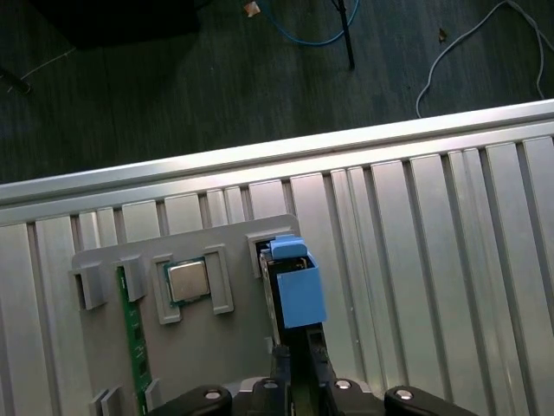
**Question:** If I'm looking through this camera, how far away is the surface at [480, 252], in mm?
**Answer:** I'd estimate 331 millimetres.

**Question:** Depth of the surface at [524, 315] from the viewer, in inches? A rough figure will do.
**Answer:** Estimated at 13 inches.

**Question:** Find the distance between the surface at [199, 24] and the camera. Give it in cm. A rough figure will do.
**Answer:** Around 113 centimetres.

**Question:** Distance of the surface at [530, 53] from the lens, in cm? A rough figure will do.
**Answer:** It's roughly 123 centimetres from the lens.

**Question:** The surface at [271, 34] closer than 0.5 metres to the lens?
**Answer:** no

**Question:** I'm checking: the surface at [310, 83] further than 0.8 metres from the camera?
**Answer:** yes

